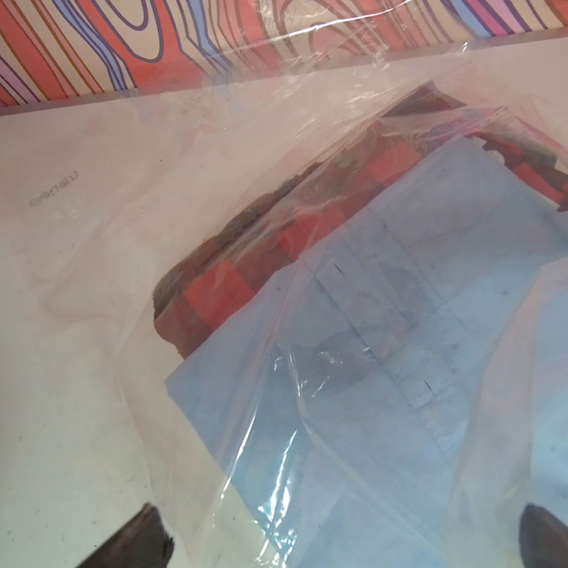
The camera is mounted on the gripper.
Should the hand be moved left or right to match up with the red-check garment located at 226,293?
Left
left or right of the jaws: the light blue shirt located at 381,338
Right
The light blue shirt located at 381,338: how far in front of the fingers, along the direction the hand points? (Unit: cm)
13.8 centimetres
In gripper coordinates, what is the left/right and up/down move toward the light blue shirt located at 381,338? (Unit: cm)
2.7 centimetres to the right, 2.5 centimetres down
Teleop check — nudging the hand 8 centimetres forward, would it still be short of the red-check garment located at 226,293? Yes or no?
Yes
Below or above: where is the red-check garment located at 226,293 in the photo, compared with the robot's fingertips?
Above
